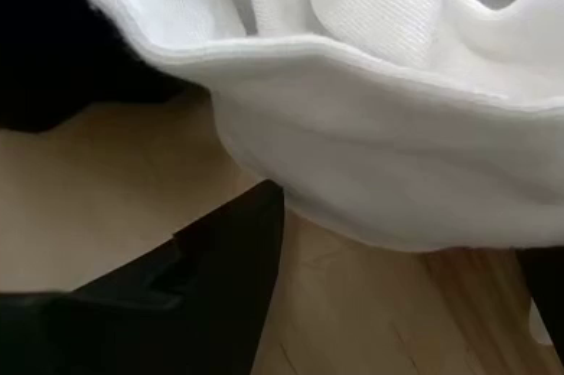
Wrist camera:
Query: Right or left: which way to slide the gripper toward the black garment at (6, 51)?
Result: Left.
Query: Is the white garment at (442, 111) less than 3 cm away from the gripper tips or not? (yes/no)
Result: No.
